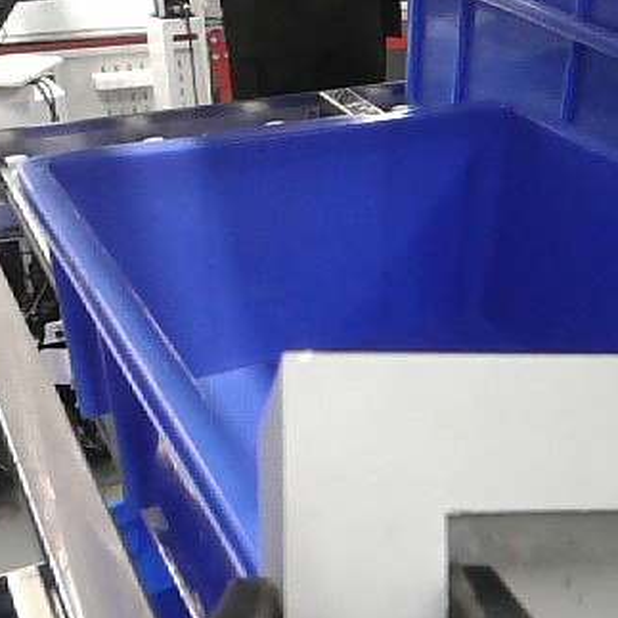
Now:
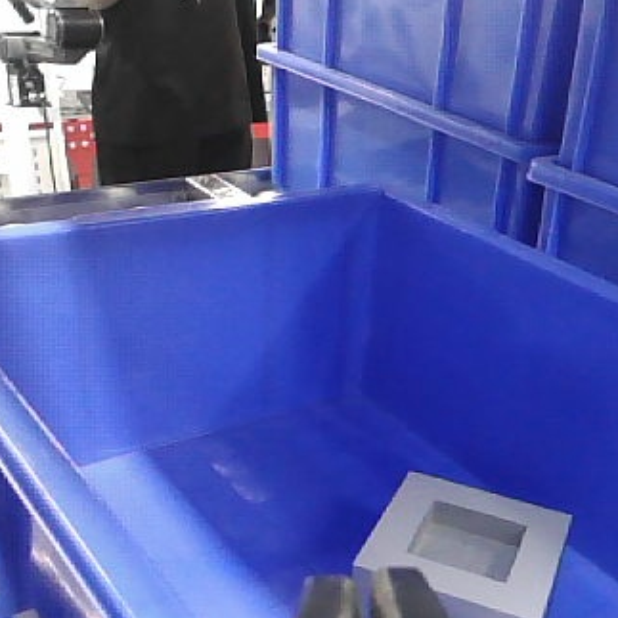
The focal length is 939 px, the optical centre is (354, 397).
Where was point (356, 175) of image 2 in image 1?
[492, 88]
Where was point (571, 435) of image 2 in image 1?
out of view
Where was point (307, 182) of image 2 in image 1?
[440, 96]
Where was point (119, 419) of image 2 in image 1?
[243, 333]
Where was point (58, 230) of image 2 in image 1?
[191, 146]
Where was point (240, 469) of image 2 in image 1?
hidden
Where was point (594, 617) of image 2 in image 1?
out of view
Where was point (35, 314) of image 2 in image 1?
[166, 230]
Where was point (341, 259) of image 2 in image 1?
[466, 178]
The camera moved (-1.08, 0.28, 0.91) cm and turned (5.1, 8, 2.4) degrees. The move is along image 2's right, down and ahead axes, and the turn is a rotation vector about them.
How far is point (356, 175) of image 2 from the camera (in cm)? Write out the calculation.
Same point in image 1: (492, 88)
Lens distortion: small
Corrected for the turn = (492, 88) rotated by (-5.1, -8, -2.4) degrees = (347, 178)
Disparity in x = 347 − 356 = -9 px, too small to triangulate
Estimated depth ≈ 101.2 cm
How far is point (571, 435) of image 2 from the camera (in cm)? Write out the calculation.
Same point in image 1: out of view, so can't triangulate
Estimated depth ≈ 56.7 cm
